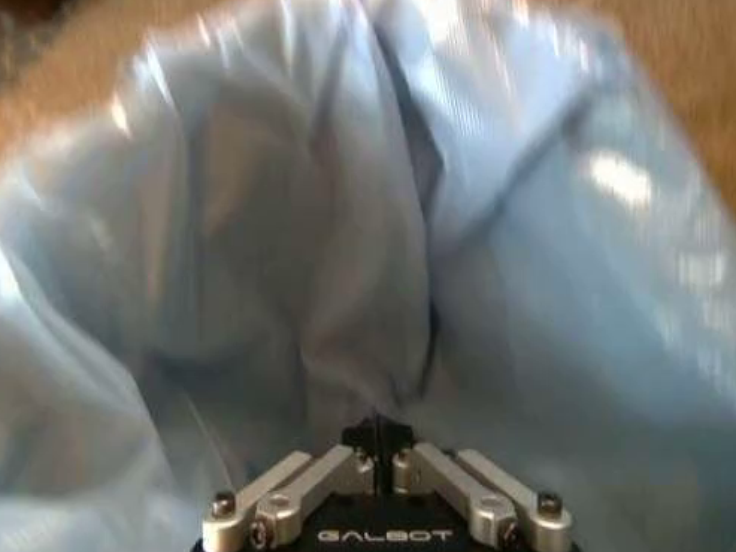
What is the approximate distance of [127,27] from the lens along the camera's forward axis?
2.082ft

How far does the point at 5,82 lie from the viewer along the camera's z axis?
64.8cm

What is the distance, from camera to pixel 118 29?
63.8 cm

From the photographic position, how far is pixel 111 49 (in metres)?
0.624

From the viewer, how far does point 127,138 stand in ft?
0.565

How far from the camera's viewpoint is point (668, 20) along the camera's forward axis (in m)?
0.470

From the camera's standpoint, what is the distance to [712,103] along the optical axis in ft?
1.408

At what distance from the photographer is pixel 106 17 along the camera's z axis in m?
0.653

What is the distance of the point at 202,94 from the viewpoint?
0.579ft
